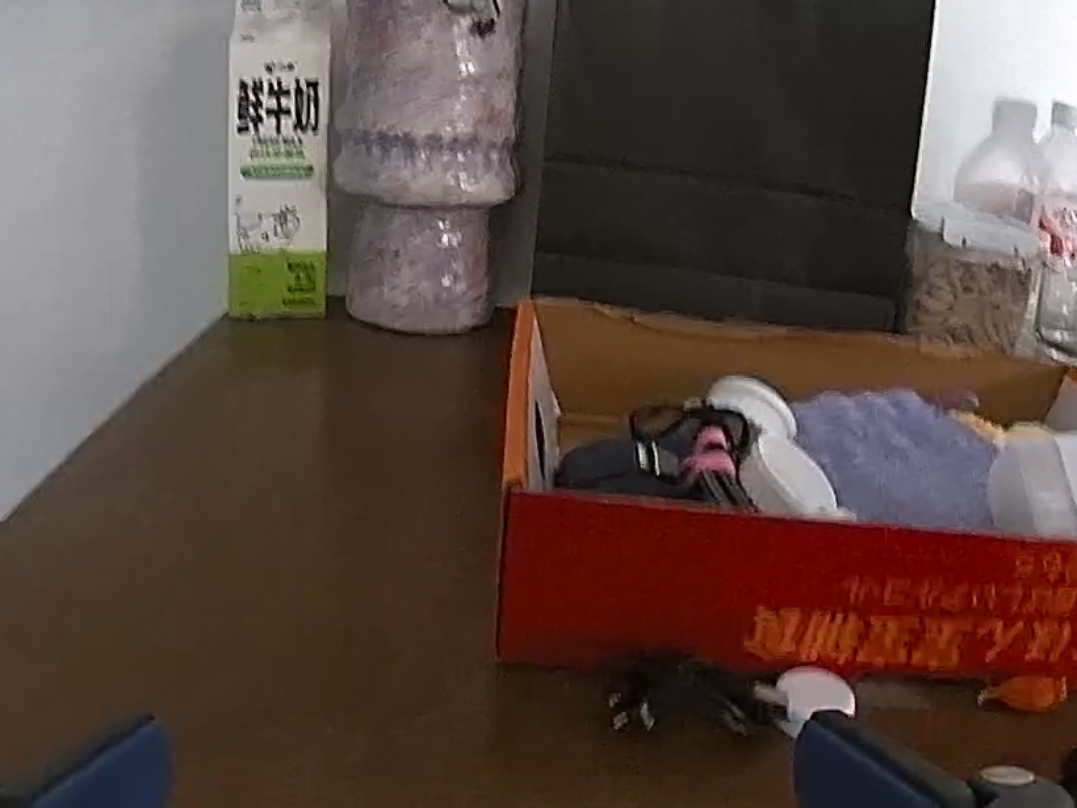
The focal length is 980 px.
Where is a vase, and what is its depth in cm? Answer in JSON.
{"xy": [430, 63], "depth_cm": 59.5}
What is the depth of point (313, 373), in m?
0.607
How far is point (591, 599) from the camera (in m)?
0.328
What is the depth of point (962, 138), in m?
0.690
